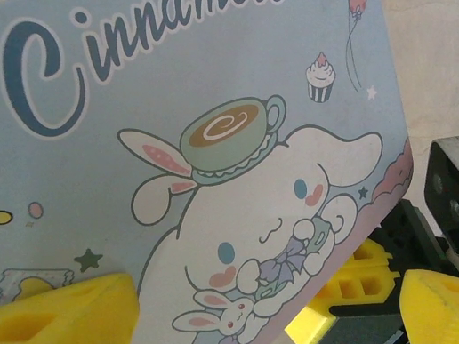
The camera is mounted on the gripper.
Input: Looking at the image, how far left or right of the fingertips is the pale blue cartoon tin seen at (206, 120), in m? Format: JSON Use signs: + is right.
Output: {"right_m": -0.019}
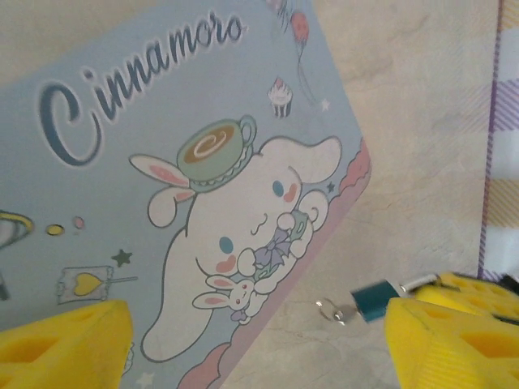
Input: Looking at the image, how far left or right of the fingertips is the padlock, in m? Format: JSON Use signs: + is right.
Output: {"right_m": 0.070}
